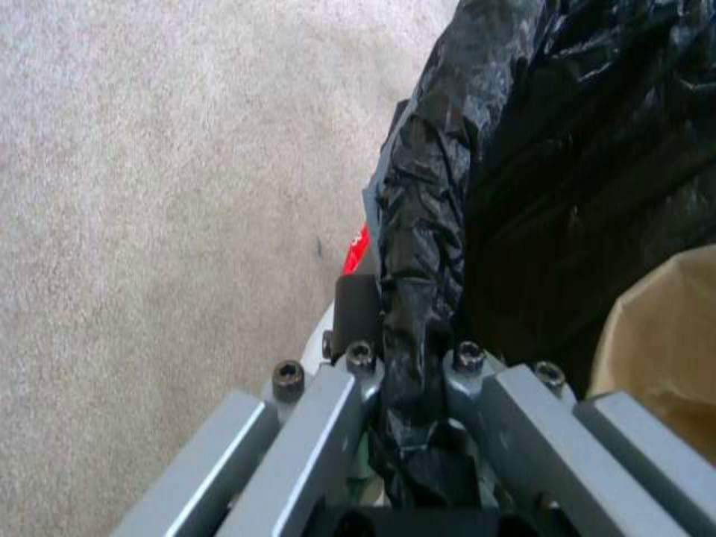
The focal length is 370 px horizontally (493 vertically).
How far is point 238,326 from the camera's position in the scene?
382mm

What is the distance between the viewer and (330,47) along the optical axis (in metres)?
0.57

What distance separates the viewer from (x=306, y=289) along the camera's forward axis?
43.0cm

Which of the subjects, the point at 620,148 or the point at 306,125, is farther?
the point at 306,125

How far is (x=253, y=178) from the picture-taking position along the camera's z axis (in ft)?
1.44

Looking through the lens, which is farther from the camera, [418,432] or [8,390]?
[8,390]

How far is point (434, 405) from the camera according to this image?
9.4 cm

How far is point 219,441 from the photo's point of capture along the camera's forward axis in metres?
0.07

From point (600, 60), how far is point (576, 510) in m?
0.14

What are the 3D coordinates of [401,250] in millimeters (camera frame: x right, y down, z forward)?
(12, -4, 100)

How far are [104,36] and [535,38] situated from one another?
463 mm

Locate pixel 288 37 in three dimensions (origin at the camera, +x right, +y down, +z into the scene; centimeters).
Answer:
(-10.3, -25.5, 53.2)

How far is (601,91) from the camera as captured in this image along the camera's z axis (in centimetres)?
16.0

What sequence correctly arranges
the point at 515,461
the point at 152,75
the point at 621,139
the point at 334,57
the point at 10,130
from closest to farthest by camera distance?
the point at 515,461 → the point at 621,139 → the point at 10,130 → the point at 152,75 → the point at 334,57

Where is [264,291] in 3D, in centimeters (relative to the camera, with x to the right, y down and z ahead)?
(-10.5, 2.0, 40.5)

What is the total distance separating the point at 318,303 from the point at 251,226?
102 millimetres

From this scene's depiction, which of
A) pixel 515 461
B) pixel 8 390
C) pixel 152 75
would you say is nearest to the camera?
pixel 515 461

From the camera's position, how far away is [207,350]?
364 mm

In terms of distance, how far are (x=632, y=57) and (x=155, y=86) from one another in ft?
1.46

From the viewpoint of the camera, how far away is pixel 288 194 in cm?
45.5

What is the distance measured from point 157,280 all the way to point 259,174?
150mm

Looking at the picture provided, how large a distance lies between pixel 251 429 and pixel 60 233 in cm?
35.7

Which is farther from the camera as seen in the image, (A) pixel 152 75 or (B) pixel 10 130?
(A) pixel 152 75
